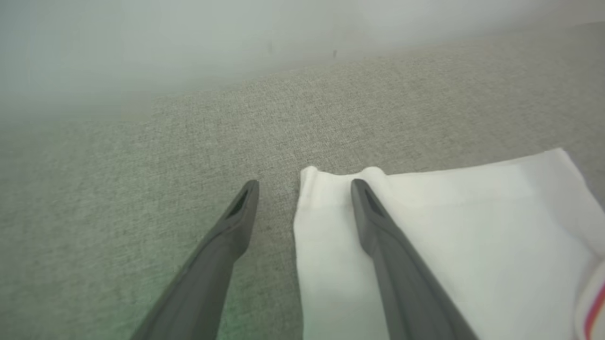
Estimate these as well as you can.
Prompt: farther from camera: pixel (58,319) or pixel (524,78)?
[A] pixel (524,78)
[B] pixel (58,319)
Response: A

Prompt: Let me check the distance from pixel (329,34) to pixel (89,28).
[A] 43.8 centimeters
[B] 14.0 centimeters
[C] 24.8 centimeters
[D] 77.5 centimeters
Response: C

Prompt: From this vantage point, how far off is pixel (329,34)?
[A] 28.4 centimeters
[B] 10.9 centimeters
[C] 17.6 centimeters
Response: A

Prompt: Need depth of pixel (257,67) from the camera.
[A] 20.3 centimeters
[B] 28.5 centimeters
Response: B

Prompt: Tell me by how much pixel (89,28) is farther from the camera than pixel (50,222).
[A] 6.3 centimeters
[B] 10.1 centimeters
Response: B

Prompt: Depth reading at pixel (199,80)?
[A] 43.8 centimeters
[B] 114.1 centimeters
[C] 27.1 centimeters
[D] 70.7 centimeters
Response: C

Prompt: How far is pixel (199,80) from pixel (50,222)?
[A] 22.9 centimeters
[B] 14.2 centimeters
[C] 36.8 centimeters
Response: A

